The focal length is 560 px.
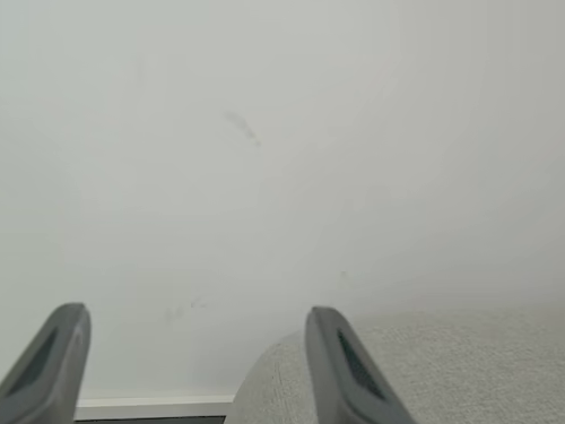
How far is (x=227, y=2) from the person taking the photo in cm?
54.0

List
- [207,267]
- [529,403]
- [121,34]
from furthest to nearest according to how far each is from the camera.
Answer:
[207,267] → [121,34] → [529,403]

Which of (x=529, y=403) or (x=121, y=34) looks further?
(x=121, y=34)

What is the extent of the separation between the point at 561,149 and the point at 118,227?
1.608 feet

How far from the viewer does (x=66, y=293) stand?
61.3cm

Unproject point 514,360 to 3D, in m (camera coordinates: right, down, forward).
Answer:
(0.141, 0.091, 0.349)

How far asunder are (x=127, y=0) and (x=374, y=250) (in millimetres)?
372

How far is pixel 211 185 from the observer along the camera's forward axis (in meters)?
0.600

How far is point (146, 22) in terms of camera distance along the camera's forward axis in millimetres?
533

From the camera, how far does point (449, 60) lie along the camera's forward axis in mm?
597

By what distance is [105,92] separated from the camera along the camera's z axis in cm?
54.7

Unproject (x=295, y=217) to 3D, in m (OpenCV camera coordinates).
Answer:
(0.011, 0.007, 0.629)

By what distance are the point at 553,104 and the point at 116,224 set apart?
477 mm

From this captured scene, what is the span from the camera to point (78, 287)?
61.3 centimetres

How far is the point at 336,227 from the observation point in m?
0.642

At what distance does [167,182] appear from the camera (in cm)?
58.9

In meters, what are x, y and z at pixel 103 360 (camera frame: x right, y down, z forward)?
(-0.226, 0.184, 0.656)

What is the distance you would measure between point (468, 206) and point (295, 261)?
0.203 m

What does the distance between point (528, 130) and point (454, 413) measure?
1.367 ft

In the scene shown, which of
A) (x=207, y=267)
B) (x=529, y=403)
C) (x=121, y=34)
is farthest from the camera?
(x=207, y=267)

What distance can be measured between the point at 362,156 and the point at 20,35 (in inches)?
14.17

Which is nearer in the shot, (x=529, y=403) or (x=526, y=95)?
(x=529, y=403)

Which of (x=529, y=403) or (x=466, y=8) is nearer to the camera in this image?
(x=529, y=403)
